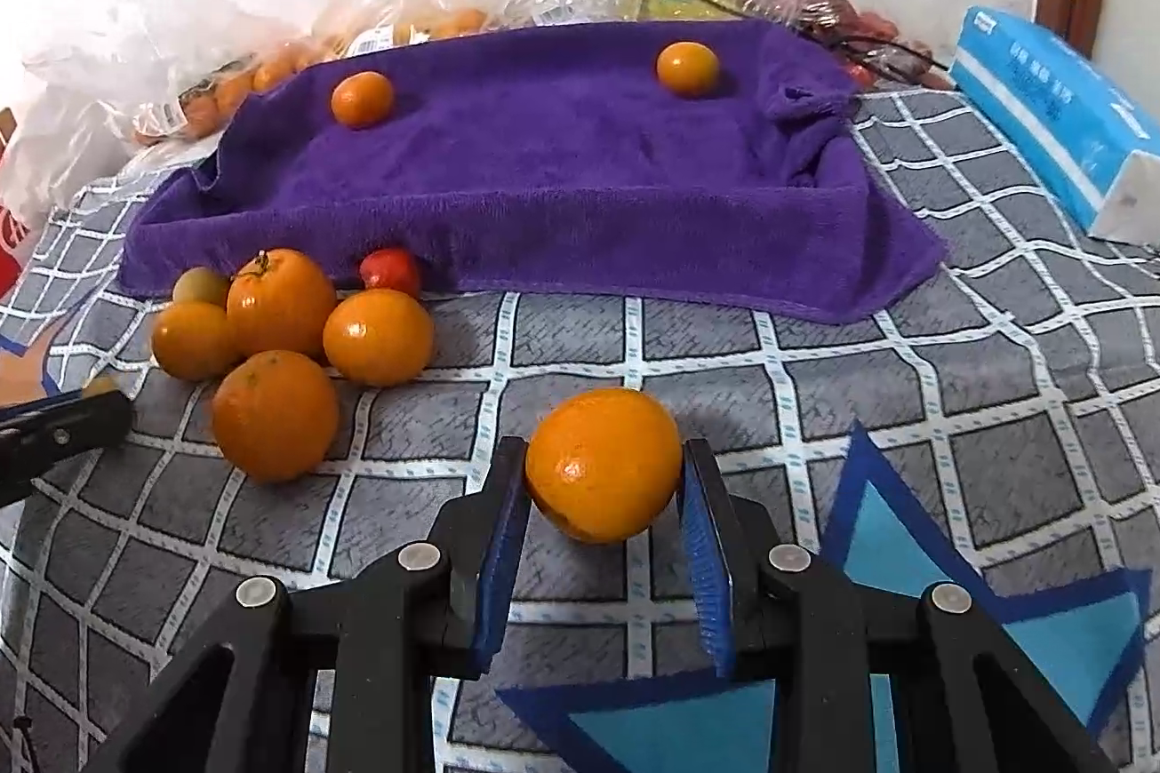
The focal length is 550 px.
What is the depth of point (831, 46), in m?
0.30
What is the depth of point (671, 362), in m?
0.16
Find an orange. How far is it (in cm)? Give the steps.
Position in the image: (604, 465)
Endpoints: (553, 522), (658, 401)
Apparent size = sqrt((658 - 553)^2 + (522 - 401)^2) = 160 px
Real size: about 3.2 cm
Depth = focal length * real size / apparent size = 550 * 3.2 / 160 = 11.0 cm
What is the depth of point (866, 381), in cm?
14.4
